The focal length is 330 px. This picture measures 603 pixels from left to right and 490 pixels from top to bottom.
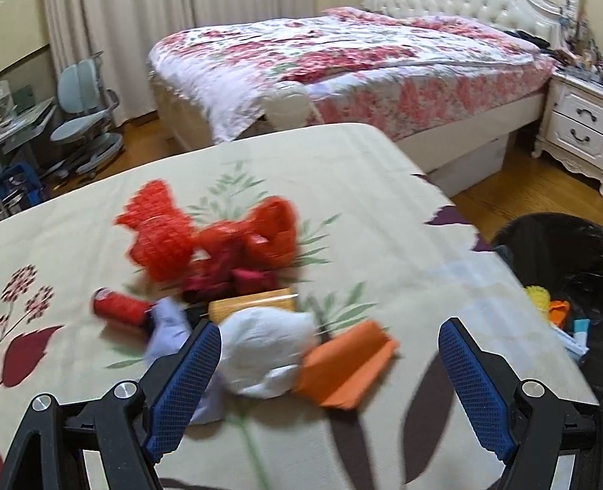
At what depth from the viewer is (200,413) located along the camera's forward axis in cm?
14.3

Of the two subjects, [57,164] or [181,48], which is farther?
[57,164]

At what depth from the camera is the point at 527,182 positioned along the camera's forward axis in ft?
4.41

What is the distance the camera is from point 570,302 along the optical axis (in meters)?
0.34

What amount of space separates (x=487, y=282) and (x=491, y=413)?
0.534 feet

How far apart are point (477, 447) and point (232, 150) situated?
38.2 cm

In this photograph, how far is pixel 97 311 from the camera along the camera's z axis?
188mm

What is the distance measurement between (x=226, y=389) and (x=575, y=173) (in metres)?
2.10

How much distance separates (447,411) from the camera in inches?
5.65

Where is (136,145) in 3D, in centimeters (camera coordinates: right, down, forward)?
(-125.2, -72.8, 214.4)

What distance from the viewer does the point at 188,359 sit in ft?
0.29

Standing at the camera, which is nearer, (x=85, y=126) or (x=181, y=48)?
(x=181, y=48)

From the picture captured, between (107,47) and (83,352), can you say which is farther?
(107,47)

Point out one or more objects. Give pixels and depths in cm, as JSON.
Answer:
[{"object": "red spool", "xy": [119, 308], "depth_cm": 18.4}, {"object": "table", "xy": [330, 194], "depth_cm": 29.2}, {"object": "floral-quilted bed", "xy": [356, 51], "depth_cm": 76.1}, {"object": "crumpled white wad", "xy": [267, 352], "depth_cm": 14.5}, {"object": "orange folded paper", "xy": [346, 365], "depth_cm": 15.7}]

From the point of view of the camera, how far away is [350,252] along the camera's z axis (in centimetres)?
23.6

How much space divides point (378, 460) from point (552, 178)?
1.86m

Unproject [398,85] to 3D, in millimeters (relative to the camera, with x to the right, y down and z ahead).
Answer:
(239, -404, 729)

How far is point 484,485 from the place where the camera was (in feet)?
0.36
